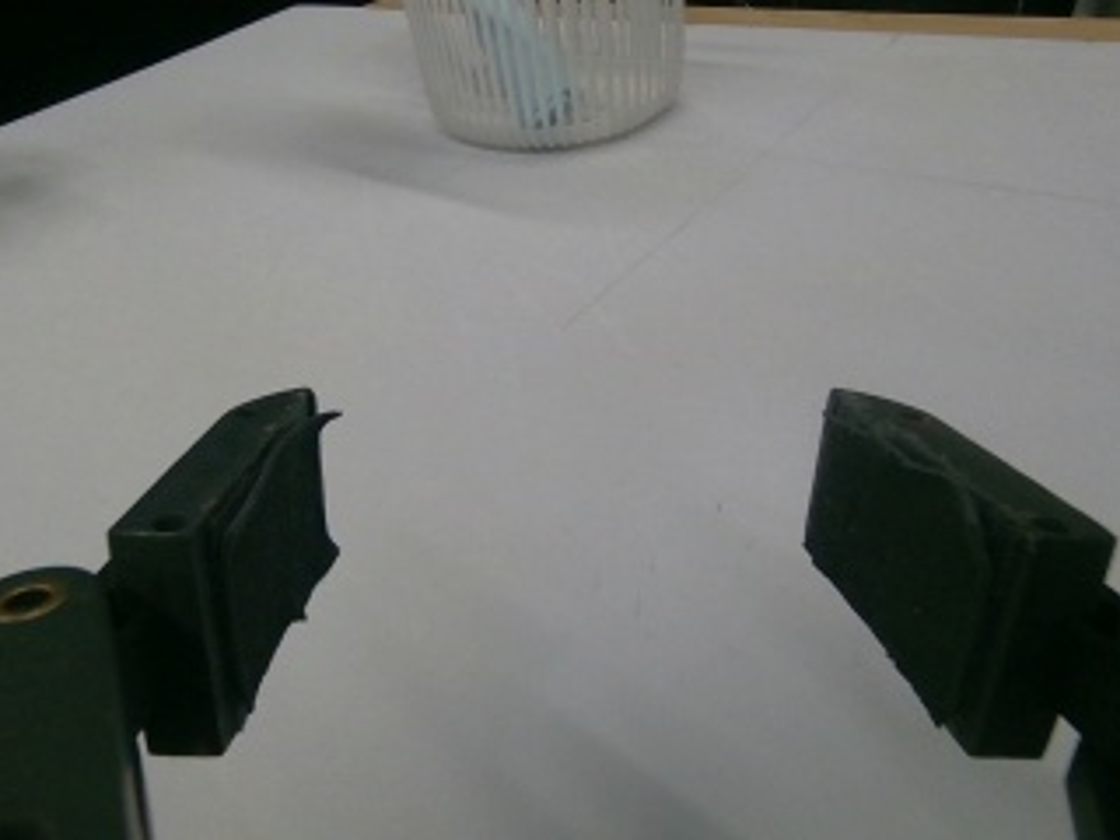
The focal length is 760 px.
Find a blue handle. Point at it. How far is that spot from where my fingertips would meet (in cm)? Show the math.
Where the fingertips would meet: pixel (566, 464), depth: about 11.2 cm
Blue handle: pixel (530, 71), depth: about 31.1 cm
Forward = object depth - fingertip depth = 31.1 - 11.2 = 19.9 cm
Right of the fingertips: about 0.1 cm
Down from the fingertips: about -14.9 cm
Total distance = sqrt(forward^2 + right^2 + down^2) = sqrt(19.9^2 + 0.1^2 + (-14.9)^2) = 24.9 cm
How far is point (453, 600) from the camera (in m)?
0.168
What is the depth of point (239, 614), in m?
0.071
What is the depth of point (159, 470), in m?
0.216
